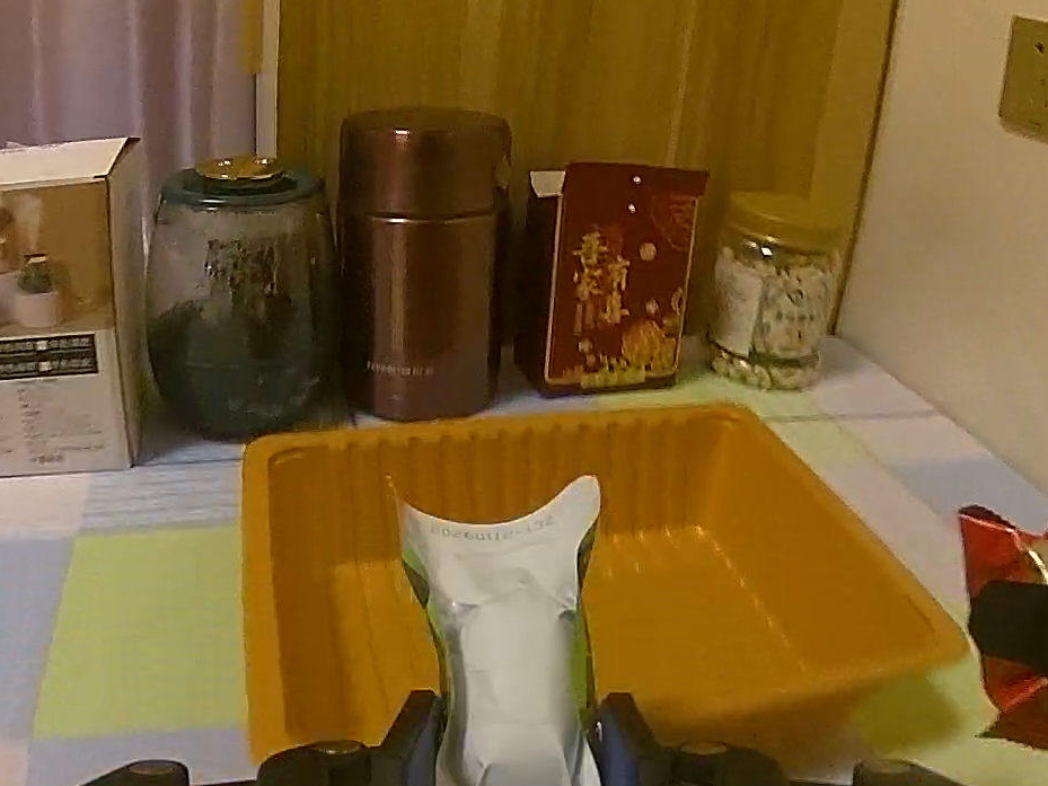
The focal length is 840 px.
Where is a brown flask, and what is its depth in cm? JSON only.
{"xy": [423, 176], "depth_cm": 47.1}
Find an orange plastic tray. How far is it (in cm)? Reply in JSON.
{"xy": [743, 603], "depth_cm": 41.5}
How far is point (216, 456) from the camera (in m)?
0.495
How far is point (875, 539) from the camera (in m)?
0.356
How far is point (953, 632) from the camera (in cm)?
30.4
